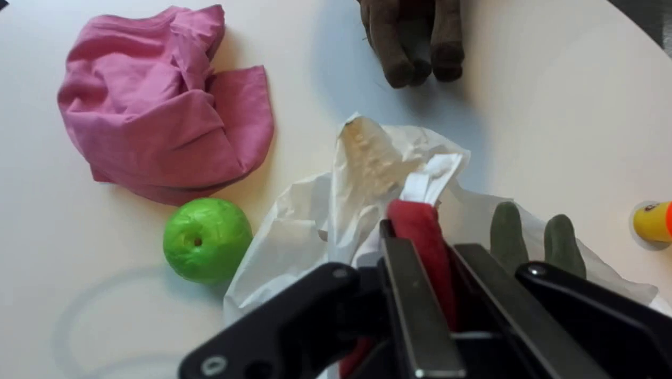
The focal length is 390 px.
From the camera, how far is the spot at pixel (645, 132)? Approximately 41.7 cm
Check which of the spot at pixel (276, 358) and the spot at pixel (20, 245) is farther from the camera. The spot at pixel (20, 245)
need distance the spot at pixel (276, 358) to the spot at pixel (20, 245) Approximately 43.7 cm
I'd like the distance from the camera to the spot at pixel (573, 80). Approximately 42.2 cm
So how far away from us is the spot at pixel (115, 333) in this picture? Approximately 38.7 cm
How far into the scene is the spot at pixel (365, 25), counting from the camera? Approximately 40.8 cm
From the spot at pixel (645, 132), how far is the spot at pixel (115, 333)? Approximately 58.7 cm
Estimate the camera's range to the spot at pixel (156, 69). Approximately 38.0 cm
